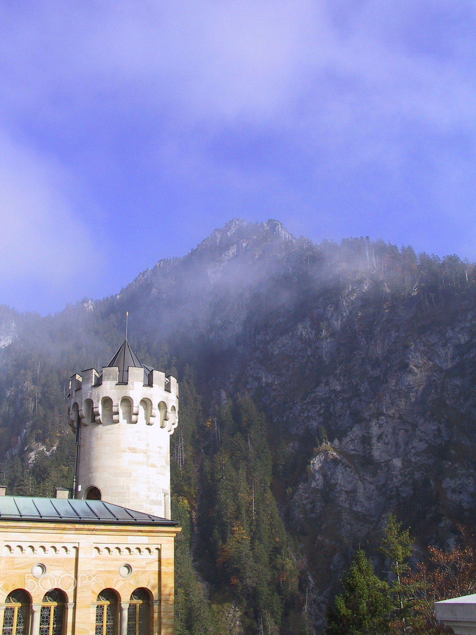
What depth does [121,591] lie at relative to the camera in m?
19.5

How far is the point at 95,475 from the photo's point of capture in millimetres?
23734

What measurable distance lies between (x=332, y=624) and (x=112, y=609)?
1599 centimetres

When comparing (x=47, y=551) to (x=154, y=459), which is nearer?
(x=47, y=551)

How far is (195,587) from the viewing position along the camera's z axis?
67.4 meters

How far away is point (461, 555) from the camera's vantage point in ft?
200

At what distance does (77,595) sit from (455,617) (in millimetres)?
13326

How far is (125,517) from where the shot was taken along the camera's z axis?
21.3 meters

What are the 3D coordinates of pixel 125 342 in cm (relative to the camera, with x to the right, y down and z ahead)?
(-559, 126, 2788)

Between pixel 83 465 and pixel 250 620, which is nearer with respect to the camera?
pixel 83 465

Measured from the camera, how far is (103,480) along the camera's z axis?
926 inches

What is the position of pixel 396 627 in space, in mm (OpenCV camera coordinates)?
(10215, 19983, 36031)

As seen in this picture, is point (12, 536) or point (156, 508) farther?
point (156, 508)

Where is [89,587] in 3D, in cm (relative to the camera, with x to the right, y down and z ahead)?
(-504, 920, 1902)

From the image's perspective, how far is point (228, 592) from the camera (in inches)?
3103

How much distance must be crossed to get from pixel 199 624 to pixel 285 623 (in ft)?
62.3

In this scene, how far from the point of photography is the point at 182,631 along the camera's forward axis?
5853 centimetres

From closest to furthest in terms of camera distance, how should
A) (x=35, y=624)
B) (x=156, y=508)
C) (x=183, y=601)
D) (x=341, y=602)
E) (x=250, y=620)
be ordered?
(x=35, y=624), (x=156, y=508), (x=341, y=602), (x=183, y=601), (x=250, y=620)

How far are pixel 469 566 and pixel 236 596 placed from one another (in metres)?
37.9

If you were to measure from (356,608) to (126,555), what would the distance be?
16.2 metres

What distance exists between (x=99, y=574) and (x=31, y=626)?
2.52 m

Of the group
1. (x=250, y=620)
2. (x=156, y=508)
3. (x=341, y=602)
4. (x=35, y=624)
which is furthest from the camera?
(x=250, y=620)

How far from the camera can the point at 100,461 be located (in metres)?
23.9
